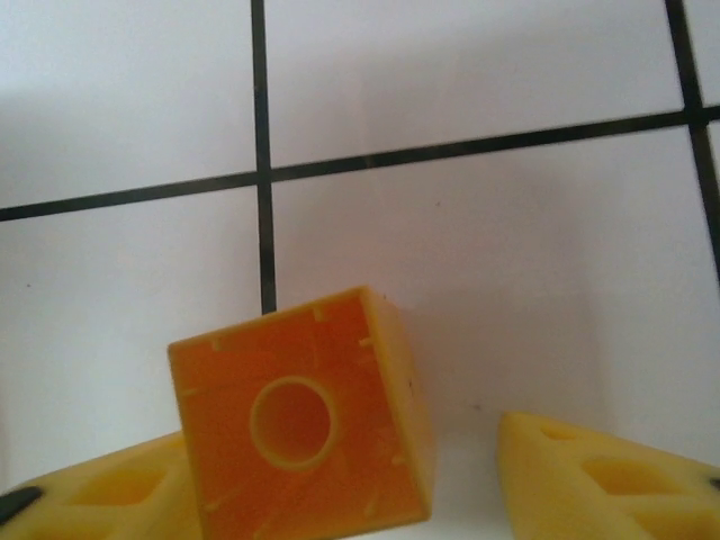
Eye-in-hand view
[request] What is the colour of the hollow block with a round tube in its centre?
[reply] The hollow block is orange.
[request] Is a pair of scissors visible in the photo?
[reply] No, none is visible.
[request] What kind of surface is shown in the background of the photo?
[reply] A white tiled surface.
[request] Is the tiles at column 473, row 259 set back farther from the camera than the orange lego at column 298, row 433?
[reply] Yes.
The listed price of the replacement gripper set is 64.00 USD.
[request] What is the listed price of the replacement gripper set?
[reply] The listed price of the replacement gripper set is 64.00 USD.
